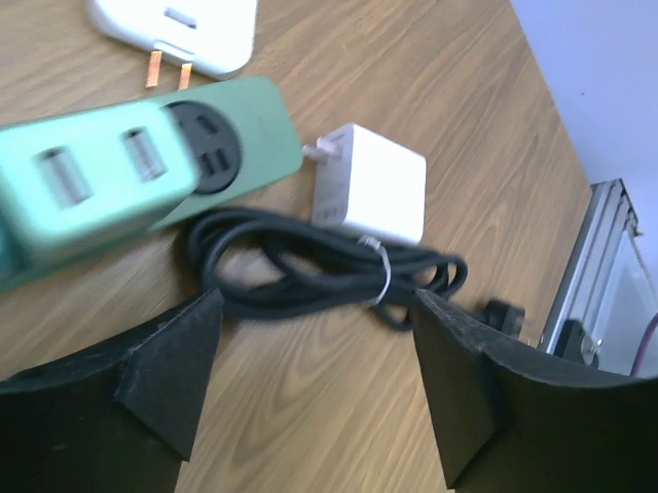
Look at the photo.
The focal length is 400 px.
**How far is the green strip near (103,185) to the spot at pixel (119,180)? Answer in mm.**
Looks like 4 mm.

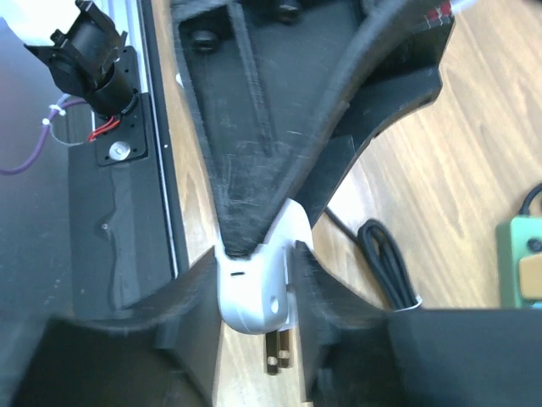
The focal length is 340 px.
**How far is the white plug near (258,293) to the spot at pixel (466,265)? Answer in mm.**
Looks like 335 mm.

